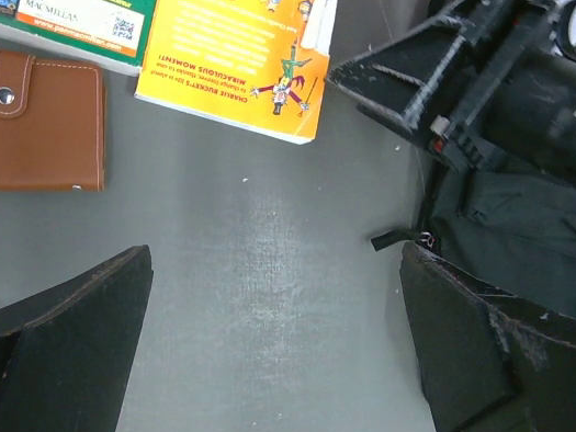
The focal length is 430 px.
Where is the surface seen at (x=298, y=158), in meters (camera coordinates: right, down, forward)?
(0.008, -0.045, 0.336)

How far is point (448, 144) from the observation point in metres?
0.25

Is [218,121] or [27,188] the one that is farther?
[218,121]

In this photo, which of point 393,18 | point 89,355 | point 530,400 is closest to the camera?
point 530,400

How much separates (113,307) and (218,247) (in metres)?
0.20

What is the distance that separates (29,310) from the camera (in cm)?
8.8

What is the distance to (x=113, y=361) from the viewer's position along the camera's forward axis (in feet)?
0.38

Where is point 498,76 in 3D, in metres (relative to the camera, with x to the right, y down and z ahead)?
(0.110, -0.074, 0.225)

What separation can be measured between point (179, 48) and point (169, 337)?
0.20m

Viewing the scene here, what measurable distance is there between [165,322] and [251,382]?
0.271 ft

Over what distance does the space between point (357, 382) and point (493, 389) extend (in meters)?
0.30

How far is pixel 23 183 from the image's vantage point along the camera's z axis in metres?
0.25

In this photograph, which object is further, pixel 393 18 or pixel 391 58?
pixel 393 18

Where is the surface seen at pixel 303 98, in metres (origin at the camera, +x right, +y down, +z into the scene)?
(0.011, -0.086, 0.312)

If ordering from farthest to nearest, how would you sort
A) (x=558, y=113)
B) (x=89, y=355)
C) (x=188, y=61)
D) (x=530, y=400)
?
1. (x=188, y=61)
2. (x=558, y=113)
3. (x=89, y=355)
4. (x=530, y=400)

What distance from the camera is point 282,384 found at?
337 millimetres

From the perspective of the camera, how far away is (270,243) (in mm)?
329

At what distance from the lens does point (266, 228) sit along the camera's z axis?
1.074 feet

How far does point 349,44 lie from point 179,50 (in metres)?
0.15

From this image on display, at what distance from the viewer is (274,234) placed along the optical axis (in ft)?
1.08

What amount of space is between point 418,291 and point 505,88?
0.509 feet

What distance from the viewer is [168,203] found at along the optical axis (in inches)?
11.65

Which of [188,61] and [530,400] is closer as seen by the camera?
[530,400]
